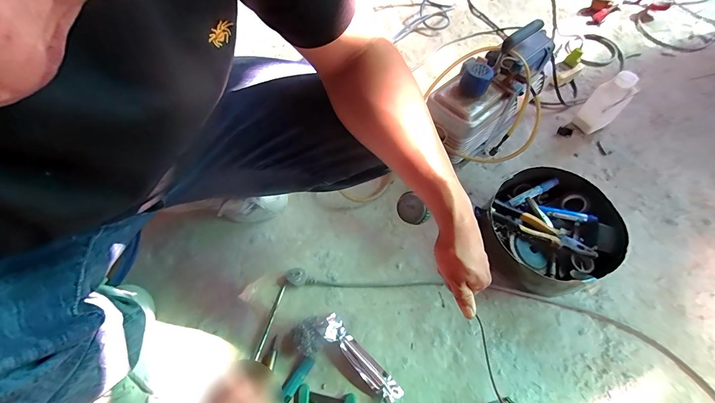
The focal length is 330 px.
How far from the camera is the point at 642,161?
0.806 m

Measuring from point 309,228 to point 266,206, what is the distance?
103mm

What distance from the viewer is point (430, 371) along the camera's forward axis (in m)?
0.555

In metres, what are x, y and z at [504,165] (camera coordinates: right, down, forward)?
(0.356, -0.088, 0.788)

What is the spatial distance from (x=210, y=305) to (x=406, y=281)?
382mm

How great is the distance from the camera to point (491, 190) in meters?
0.784

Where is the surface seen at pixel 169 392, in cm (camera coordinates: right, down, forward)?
(-30.9, 31.4, 53.4)

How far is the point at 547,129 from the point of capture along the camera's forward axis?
0.855 meters

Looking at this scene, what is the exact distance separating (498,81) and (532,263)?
0.378 metres

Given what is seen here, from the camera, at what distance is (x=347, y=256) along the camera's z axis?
2.212ft

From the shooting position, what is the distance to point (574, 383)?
55.5 centimetres

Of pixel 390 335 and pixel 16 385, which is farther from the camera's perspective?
pixel 390 335

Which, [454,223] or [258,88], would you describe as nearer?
[454,223]

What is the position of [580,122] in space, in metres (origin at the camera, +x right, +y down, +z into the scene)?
(0.581, -0.206, 0.846)

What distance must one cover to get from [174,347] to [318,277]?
0.284 m

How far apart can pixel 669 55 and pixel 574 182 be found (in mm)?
754

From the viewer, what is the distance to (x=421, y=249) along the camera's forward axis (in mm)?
669

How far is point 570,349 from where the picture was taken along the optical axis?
58.1cm

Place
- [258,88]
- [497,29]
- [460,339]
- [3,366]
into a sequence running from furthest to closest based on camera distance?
[497,29] → [460,339] → [258,88] → [3,366]

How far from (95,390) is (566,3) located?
1.603 meters

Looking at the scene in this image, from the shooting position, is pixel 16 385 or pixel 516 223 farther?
pixel 516 223

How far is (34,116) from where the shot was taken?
0.512 ft

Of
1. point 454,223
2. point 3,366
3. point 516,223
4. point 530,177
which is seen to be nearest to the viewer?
point 3,366
